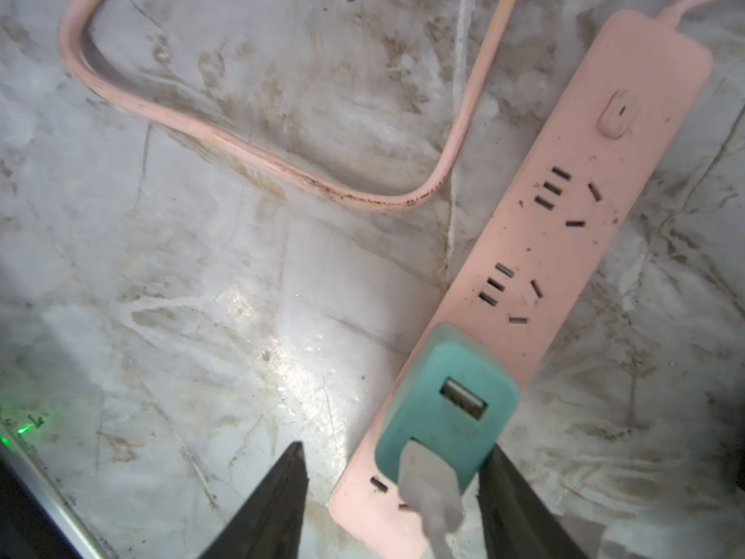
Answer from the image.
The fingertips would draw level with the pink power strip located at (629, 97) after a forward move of 79 mm.
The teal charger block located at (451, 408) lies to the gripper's right.
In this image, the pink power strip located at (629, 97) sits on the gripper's right.
